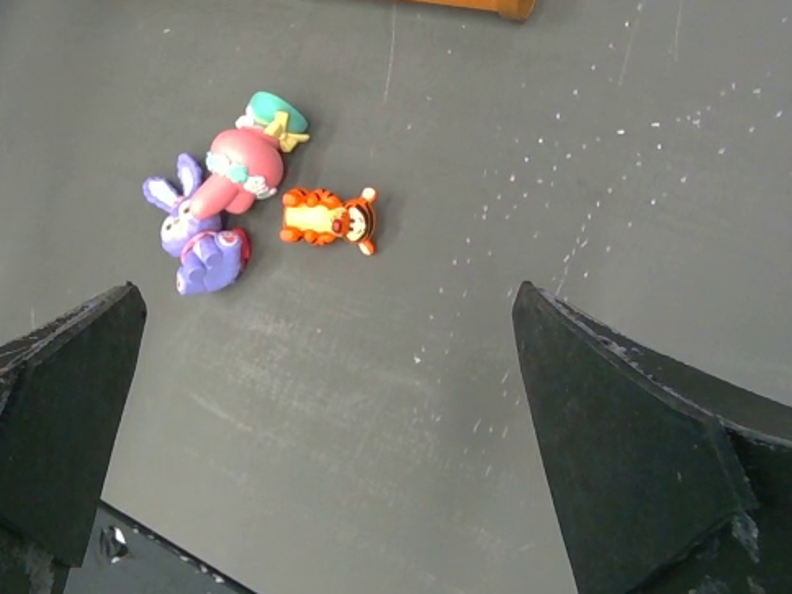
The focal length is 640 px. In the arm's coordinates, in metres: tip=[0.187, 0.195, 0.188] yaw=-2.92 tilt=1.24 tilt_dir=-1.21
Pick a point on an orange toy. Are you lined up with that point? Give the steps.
Orange toy: at (316, 216)
Spot straight below the gripper: (471, 373)
Gap right in the image ≈ -0.069 m
Gap up in the image ≈ 0.079 m
Image right, in the arm's axes = (cos(yaw), sin(yaw)) = (cos(-2.92), sin(-2.92)) = (-0.976, -0.220)
Image up, in the arm's axes = (-sin(yaw), cos(yaw)) = (0.220, -0.976)
Move = gap right × image right + gap up × image up = -0.069 × (-0.976, -0.220) + 0.079 × (0.220, -0.976) = (0.085, -0.062) m
Goal = tip + move = (0.187, 0.195) + (0.085, -0.062) = (0.272, 0.133) m
Length of the move = √(0.085² + (-0.062)²) = 0.105 m
Lined up (within 0.02 m)? 0.105 ≥ 0.02, so no
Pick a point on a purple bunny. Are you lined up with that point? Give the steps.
Purple bunny: at (215, 256)
Spot straight below the gripper: (471, 373)
Gap right in the image ≈ -0.122 m
Gap up in the image ≈ 0.061 m
Image right, in the arm's axes = (cos(yaw), sin(yaw)) = (cos(-2.92), sin(-2.92)) = (-0.976, -0.220)
Image up, in the arm's axes = (-sin(yaw), cos(yaw)) = (0.220, -0.976)
Move = gap right × image right + gap up × image up = -0.122 × (-0.976, -0.220) + 0.061 × (0.220, -0.976) = (0.132, -0.033) m
Goal = tip + move = (0.187, 0.195) + (0.132, -0.033) = (0.319, 0.162) m
Length of the move = √(0.132² + (-0.033)²) = 0.136 m
Lined up (within 0.02 m)? 0.136 ≥ 0.02, so no
